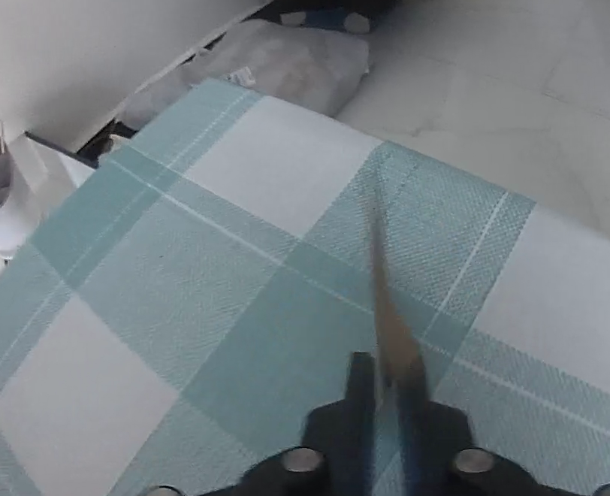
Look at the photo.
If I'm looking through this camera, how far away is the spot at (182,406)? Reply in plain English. The z-distance from the camera to the spot at (182,406) is 0.151 meters.
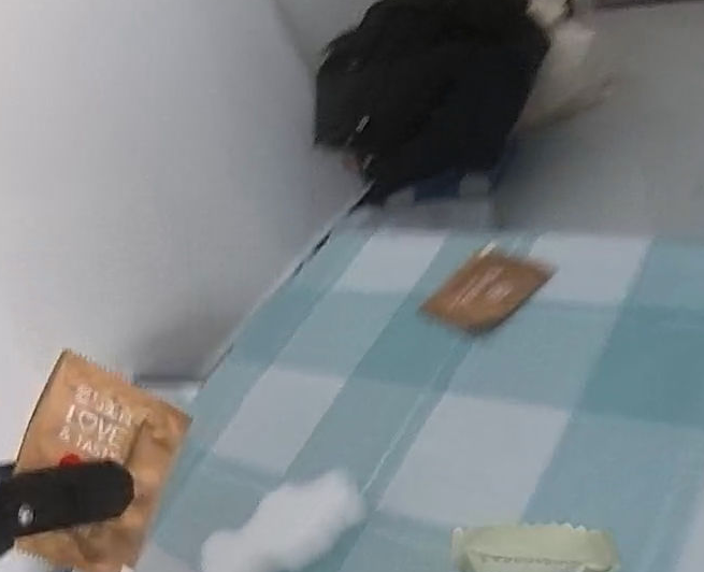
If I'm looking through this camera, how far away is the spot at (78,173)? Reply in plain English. The z-distance from the camera to the spot at (78,173) is 1.061 meters.
